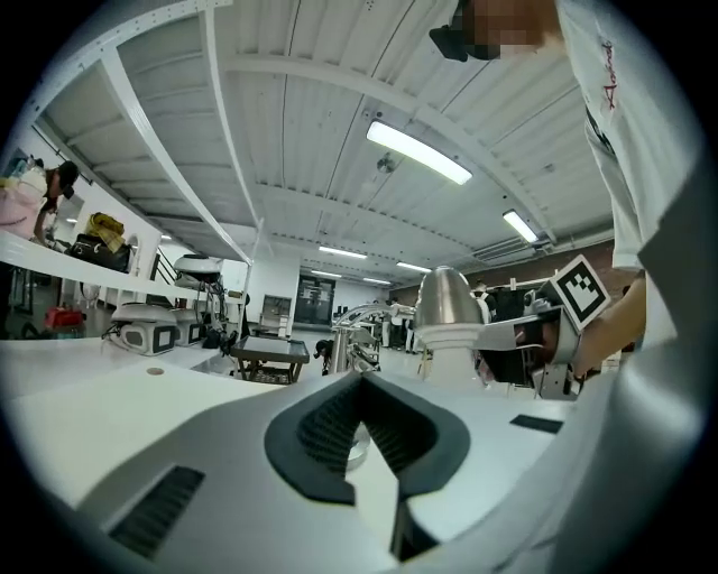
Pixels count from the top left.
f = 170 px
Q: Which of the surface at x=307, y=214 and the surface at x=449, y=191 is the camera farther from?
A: The surface at x=307, y=214.
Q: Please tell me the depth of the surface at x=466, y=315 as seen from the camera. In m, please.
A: About 0.11 m.
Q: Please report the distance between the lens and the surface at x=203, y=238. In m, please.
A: About 0.97 m.
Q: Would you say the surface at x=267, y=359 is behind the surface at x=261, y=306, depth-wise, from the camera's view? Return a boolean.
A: False
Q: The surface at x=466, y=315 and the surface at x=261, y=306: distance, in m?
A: About 5.44 m.
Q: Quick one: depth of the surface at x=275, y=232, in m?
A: About 4.07 m.
